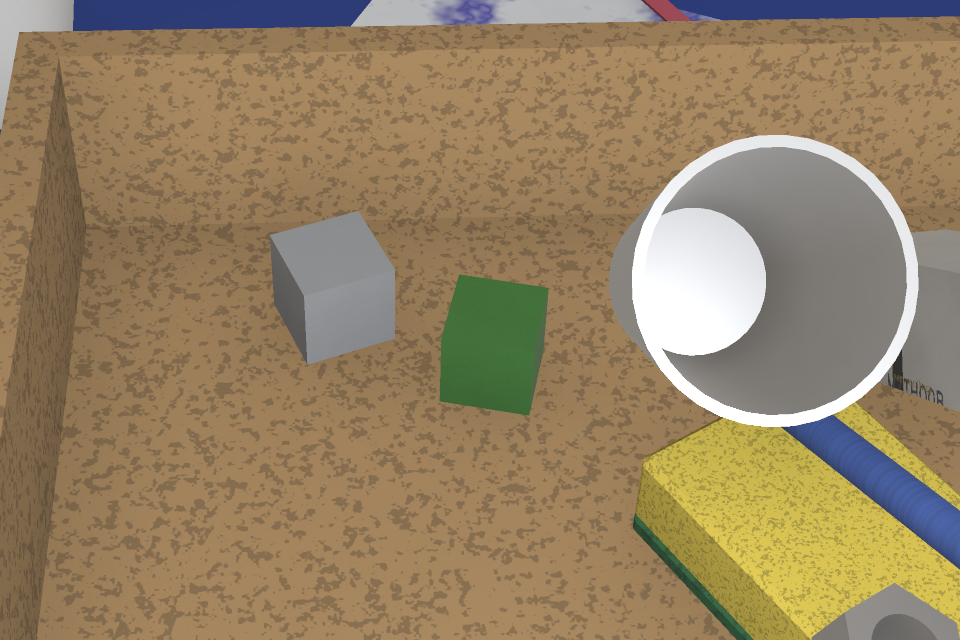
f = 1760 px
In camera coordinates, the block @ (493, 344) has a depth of 0.53 m.
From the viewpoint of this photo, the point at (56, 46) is 0.56 m away.
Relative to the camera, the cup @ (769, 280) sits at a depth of 0.53 m.
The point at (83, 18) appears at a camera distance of 0.70 m.
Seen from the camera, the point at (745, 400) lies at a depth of 0.46 m.
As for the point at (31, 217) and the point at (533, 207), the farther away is the point at (533, 207).
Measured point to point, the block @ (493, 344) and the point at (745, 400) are 0.10 m apart.
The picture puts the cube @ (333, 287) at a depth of 0.55 m.
